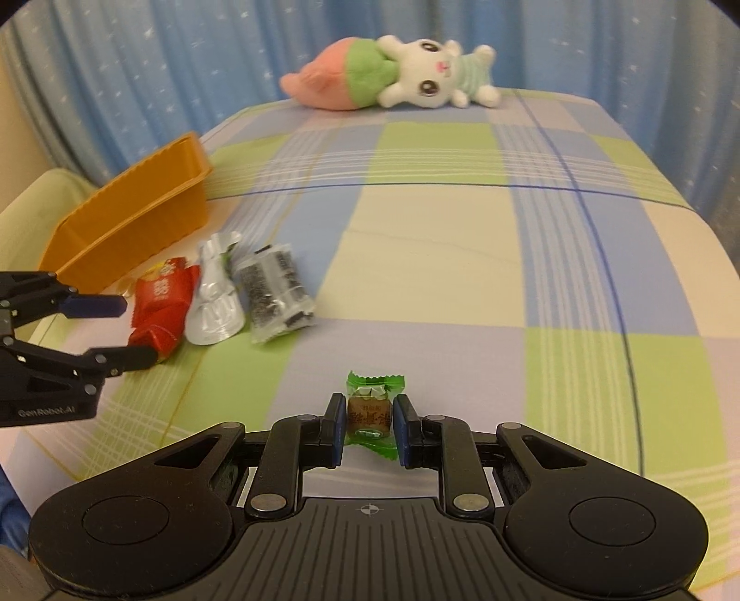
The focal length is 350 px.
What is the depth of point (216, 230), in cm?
33.7
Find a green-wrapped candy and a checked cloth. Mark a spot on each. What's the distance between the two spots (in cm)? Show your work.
Green-wrapped candy: pixel (370, 411), depth ≈ 13.4 cm
Checked cloth: pixel (440, 258), depth ≈ 25.4 cm
Gap in the image plane ≈ 9.8 cm
Depth gap = 25.4 - 13.4 = 12.0 cm
Total distance = √(gap in the image plane² + depth gap²) = √(9.8² + 12.0²) = 15.5 cm
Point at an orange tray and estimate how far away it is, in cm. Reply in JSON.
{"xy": [134, 217], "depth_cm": 26.9}
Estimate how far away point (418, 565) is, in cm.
4.2
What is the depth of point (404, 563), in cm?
4.3
